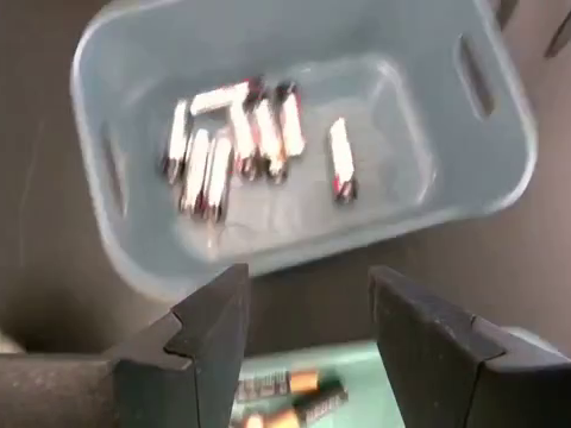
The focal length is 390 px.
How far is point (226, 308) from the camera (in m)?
0.076
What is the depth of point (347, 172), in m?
0.238
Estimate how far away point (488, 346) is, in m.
0.062
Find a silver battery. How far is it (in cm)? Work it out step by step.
Pixel: (345, 178)
Endpoints: (338, 119), (346, 202)
Apparent span = √((346 − 338)² + (202 − 119)²) = 83 px
True span ≈ 5.5 cm
Depth = focal length × true span / apparent span = 390 × 5.5 / 83 = 25.8 cm
